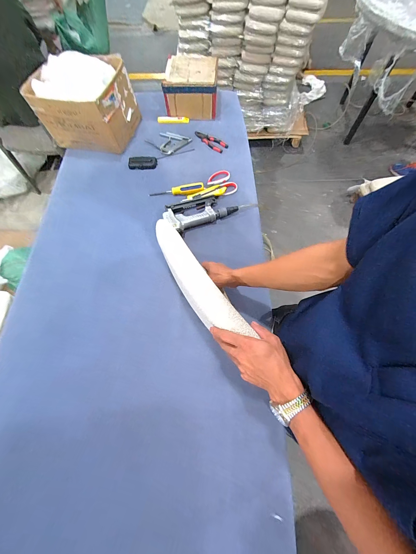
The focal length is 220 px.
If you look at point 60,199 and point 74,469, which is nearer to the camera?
point 74,469

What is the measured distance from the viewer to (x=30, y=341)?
612 millimetres

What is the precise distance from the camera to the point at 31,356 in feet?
1.936

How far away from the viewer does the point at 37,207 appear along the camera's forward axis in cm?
178.6

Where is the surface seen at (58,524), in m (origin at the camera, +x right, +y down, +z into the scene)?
(-0.279, 0.464, 0.406)

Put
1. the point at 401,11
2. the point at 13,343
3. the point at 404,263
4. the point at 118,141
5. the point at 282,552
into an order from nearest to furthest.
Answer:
the point at 404,263 < the point at 282,552 < the point at 13,343 < the point at 118,141 < the point at 401,11

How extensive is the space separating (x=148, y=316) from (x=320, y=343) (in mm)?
438

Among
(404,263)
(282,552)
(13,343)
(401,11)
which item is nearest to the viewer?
(404,263)

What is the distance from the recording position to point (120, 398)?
20.32 inches

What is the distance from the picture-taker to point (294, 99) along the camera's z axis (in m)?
1.689

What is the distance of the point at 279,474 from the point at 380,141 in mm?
2581

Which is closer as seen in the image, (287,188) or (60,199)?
(60,199)

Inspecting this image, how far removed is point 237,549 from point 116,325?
534 mm

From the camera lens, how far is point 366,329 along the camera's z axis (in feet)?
0.777

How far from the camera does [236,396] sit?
1.764 feet

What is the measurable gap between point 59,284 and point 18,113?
59.89 inches

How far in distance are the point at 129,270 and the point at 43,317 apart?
0.286m

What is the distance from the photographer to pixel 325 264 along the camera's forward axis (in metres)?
0.379

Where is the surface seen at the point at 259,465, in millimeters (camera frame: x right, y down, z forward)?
(113, 418, 481)

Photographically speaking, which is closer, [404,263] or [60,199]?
[404,263]

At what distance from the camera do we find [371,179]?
1.507 meters

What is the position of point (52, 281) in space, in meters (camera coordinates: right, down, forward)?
(-0.486, 0.015, 0.678)

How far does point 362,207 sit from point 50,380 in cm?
76.4
